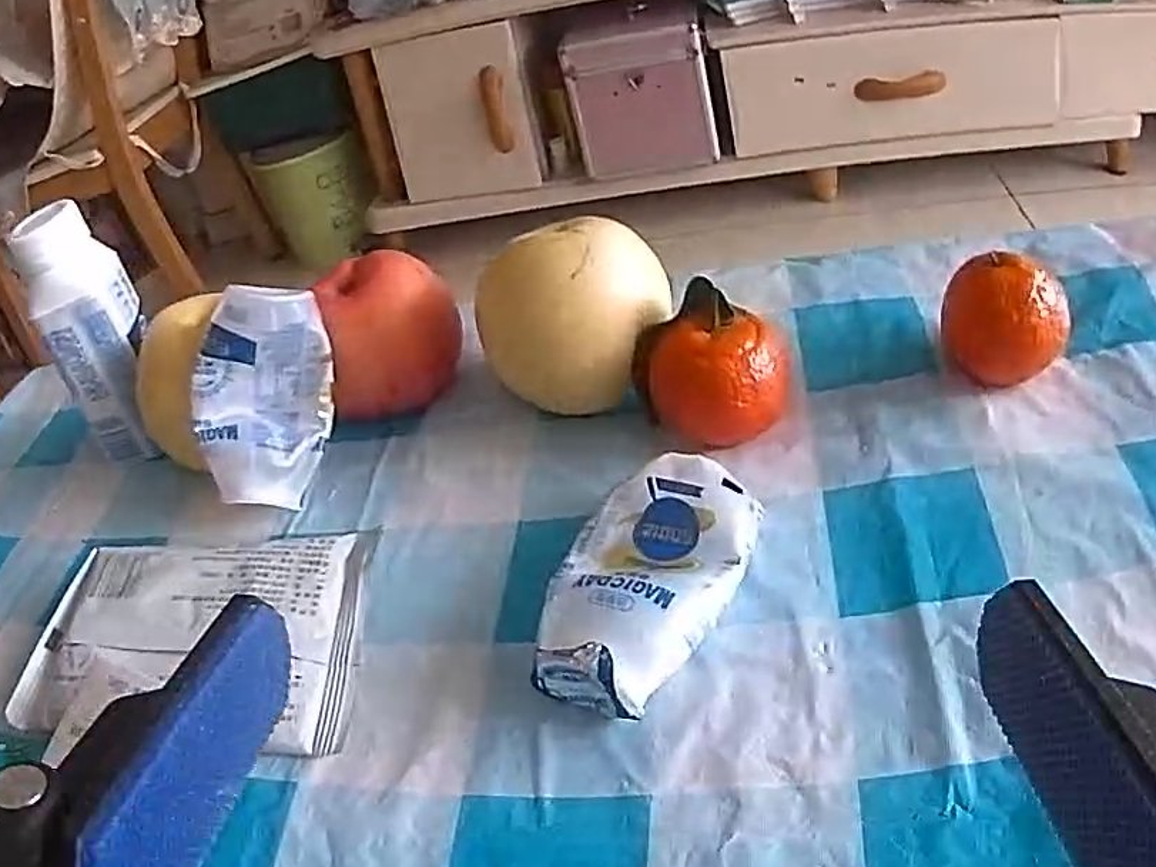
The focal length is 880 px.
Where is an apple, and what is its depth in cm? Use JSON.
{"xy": [386, 308], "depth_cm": 35.8}
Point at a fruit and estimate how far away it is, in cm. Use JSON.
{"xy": [711, 372], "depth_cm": 31.2}
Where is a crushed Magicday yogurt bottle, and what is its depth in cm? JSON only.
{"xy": [656, 566], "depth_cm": 26.3}
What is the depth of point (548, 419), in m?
0.36
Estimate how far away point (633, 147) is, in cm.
133.8
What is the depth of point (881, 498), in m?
0.29
